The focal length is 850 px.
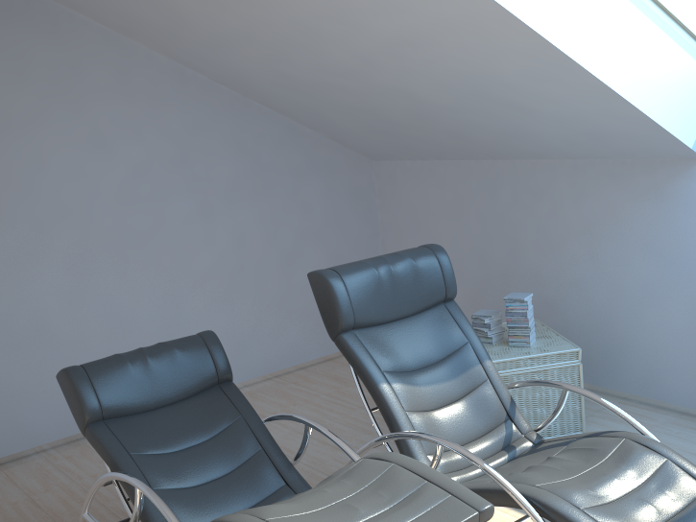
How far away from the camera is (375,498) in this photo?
2.80 meters

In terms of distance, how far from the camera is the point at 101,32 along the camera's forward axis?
5.45m

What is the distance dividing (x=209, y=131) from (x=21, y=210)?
54.0 inches

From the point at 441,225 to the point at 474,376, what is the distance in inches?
100

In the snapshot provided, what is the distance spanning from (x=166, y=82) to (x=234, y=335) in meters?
1.84

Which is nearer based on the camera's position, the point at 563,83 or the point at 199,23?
the point at 563,83

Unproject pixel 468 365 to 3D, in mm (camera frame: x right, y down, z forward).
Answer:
(559, 485, 3943)

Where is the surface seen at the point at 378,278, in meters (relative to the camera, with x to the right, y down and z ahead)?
(0.14, 0.08, 3.89)

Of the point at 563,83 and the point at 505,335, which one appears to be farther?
the point at 505,335

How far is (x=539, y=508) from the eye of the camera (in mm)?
2964

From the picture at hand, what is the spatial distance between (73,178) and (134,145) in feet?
1.52

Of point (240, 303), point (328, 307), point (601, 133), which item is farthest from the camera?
point (240, 303)

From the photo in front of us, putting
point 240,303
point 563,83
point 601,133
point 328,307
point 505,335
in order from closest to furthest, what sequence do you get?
point 328,307 → point 563,83 → point 601,133 → point 505,335 → point 240,303

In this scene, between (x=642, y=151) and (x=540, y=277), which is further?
(x=540, y=277)

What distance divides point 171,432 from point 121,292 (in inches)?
83.4

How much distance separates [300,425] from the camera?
5419 millimetres

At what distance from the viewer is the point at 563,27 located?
3753 mm

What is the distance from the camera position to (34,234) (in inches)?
209

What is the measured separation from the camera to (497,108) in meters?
4.76

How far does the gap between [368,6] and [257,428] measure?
1992 millimetres

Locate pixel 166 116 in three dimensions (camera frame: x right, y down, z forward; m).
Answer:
(-1.21, -0.97, 5.76)

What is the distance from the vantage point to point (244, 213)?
6.18 metres

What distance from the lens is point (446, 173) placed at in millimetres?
6179
